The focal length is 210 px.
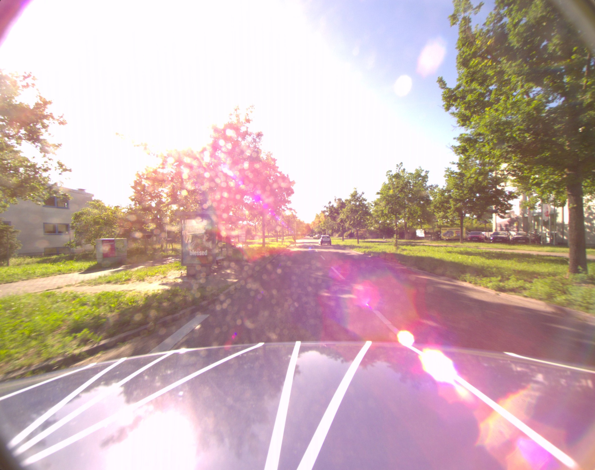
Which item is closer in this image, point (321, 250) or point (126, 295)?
point (126, 295)

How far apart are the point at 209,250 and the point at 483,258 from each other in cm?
1455

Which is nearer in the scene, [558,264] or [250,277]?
[250,277]

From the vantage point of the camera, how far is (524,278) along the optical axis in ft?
22.4

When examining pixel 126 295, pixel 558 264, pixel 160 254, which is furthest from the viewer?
pixel 160 254

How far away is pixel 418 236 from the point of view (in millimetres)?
43464

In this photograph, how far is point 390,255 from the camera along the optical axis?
1377cm

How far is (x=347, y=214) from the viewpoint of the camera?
1152 inches

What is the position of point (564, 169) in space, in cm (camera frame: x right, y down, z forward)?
(781, -201, 615)

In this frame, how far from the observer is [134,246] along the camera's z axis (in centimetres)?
1923

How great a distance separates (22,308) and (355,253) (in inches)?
705

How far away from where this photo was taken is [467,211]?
909 inches

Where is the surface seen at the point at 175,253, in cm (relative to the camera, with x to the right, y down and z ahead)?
(-1061, 138, 1799)

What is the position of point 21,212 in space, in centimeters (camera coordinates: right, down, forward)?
(-2529, -228, 1905)

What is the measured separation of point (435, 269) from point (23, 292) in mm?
14566

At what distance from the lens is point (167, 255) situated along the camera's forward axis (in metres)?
16.6

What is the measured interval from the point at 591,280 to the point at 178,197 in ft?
54.3

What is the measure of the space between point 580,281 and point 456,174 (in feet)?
69.0

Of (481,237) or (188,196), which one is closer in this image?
(188,196)

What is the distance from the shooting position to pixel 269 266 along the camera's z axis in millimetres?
12190

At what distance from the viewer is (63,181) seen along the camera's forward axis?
377 inches

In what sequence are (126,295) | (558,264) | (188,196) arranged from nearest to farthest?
(126,295), (558,264), (188,196)

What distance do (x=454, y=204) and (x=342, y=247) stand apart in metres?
12.7
